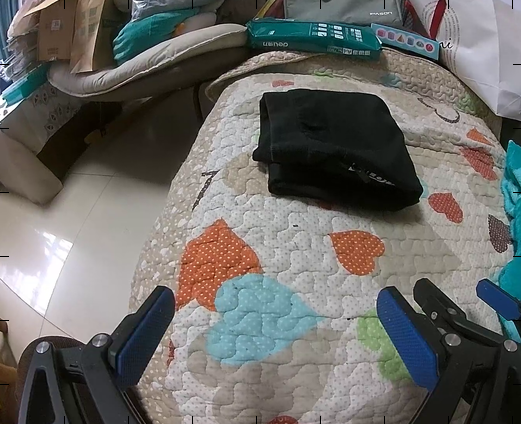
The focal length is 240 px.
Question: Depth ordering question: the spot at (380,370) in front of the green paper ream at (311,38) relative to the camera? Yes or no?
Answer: Yes

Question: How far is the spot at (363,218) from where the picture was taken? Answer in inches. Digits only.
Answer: 10

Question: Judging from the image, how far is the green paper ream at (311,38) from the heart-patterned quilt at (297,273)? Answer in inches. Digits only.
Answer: 21

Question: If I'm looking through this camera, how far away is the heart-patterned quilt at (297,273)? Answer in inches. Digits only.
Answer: 9

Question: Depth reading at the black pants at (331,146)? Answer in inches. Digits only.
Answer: 9

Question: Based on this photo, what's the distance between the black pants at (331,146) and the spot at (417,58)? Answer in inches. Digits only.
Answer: 22

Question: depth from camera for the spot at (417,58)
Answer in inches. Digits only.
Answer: 18

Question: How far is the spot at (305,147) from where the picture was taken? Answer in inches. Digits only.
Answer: 9

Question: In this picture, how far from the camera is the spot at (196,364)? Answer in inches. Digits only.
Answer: 7

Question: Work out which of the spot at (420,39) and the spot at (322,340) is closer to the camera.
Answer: spot at (322,340)

